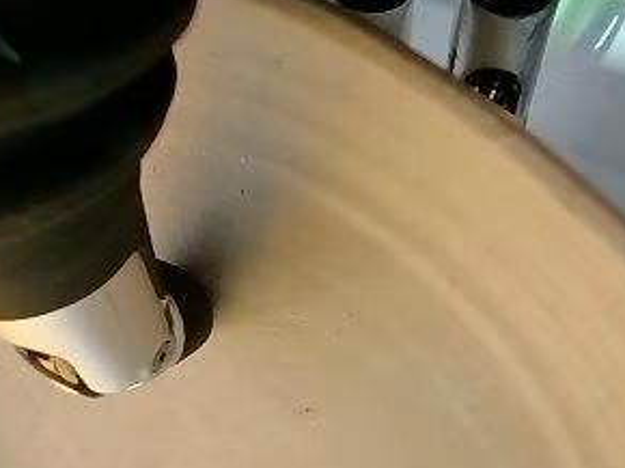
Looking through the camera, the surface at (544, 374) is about 4 inches away.
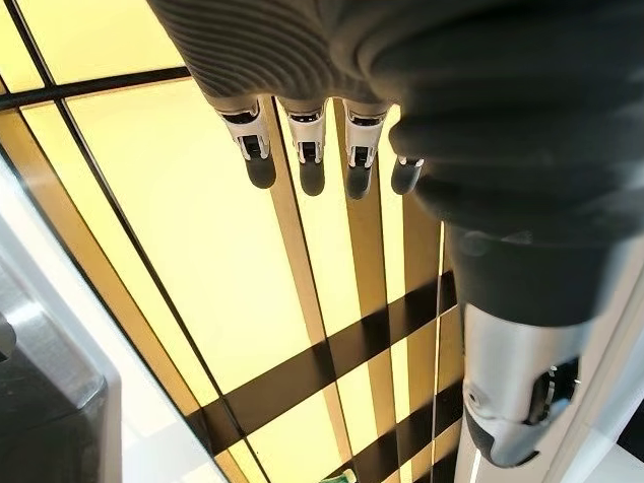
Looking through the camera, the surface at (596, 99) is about 2 inches away.
